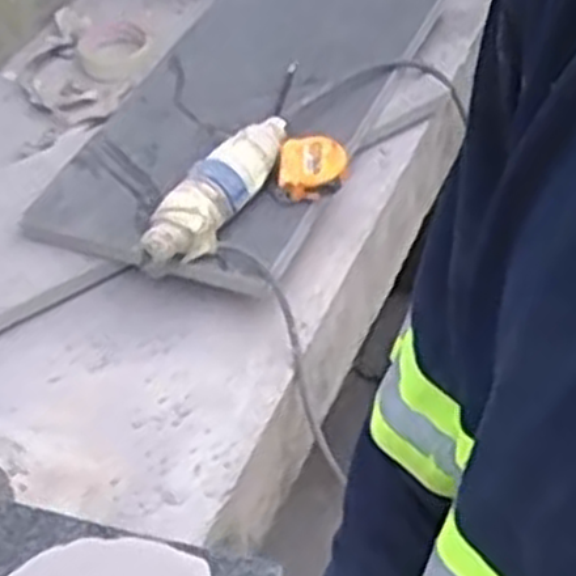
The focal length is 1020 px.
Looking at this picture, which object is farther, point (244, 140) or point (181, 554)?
point (244, 140)

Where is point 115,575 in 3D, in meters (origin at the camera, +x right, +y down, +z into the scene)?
(-0.113, 0.189, 0.668)

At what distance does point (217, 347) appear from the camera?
0.851 metres

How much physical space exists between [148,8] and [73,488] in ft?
2.247

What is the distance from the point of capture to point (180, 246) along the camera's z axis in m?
0.831

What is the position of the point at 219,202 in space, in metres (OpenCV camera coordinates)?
(-0.056, -0.070, 0.845)

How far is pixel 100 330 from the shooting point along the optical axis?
0.878m

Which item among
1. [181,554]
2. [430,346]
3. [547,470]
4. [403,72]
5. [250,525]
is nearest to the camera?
[547,470]

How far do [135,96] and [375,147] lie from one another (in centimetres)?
24.5

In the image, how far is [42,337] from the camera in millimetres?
873

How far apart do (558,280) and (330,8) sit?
37.71 inches

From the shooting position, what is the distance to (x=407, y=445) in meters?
0.405

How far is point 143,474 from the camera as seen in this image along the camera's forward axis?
0.764 metres

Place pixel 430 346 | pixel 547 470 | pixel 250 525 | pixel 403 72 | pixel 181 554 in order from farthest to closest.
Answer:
pixel 403 72 > pixel 250 525 > pixel 181 554 > pixel 430 346 > pixel 547 470

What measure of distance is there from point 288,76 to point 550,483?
821mm

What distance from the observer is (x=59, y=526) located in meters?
0.693

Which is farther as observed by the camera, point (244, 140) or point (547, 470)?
point (244, 140)

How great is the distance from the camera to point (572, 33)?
0.263 metres

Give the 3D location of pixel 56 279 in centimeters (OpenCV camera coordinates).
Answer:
(-19.7, -0.7, 88.1)

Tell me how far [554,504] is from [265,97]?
2.616ft

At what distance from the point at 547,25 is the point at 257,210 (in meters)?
0.614

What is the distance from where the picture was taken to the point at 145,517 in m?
0.737

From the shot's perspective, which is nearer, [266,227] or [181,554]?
[181,554]
